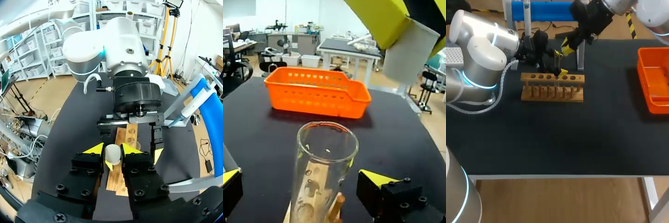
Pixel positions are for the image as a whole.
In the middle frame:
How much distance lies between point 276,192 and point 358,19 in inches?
211.87

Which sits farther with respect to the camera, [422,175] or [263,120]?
[263,120]

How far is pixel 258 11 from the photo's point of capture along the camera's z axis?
13.604ft

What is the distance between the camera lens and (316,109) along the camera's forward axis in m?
0.437

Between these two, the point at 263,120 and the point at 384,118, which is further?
the point at 384,118

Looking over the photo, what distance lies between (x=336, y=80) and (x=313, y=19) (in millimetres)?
4799

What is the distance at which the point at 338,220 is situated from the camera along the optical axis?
0.464 feet

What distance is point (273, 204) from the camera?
0.208m

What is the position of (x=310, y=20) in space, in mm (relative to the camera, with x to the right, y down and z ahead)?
(-607, -2855, 4415)

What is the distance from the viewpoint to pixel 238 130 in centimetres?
33.7

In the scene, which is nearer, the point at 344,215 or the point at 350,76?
the point at 344,215

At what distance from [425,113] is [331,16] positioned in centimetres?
394.6

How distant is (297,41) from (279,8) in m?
1.855

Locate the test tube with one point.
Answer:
[323, 166]

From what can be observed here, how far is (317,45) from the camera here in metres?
3.931

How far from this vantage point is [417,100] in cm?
281.2

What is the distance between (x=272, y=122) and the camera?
38.6 cm

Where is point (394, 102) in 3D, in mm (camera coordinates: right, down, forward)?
(239, -34, 603)
